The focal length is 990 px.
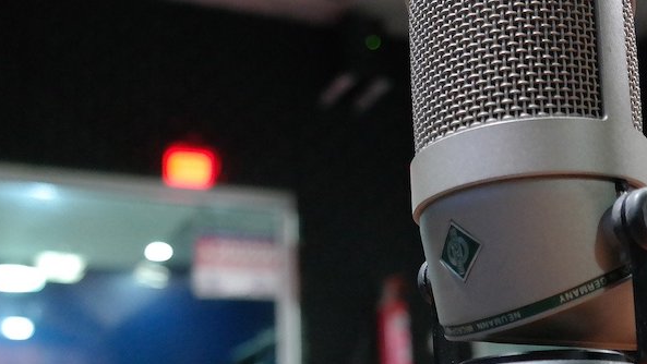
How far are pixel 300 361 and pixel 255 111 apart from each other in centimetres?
106

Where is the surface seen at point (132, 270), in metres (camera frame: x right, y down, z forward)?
(-1.02, 0.48, 5.31)

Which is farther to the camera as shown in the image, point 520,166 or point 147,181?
point 147,181

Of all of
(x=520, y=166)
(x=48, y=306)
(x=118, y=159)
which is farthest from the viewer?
(x=48, y=306)

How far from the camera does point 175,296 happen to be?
210 inches

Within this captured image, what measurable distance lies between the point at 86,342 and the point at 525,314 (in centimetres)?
595

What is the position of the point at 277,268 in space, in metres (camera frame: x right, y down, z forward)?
(-0.19, 0.36, 4.13)

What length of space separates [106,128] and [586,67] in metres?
3.51

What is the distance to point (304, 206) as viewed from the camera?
13.7 ft

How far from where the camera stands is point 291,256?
414cm

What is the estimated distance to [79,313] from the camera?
611 centimetres

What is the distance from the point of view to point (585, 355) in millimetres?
514

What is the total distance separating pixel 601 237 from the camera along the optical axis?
0.50 metres

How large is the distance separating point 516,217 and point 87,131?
139 inches

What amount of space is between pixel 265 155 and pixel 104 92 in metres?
0.70

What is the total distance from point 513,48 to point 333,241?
363 cm

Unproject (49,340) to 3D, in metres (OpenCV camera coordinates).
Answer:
(-1.67, 0.97, 6.04)

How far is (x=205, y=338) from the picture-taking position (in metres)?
5.27

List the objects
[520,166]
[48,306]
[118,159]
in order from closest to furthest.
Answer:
[520,166] < [118,159] < [48,306]

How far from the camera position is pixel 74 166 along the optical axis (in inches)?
151

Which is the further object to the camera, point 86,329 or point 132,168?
point 86,329

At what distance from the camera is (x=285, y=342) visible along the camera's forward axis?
4.05 metres

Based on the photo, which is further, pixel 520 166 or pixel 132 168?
pixel 132 168
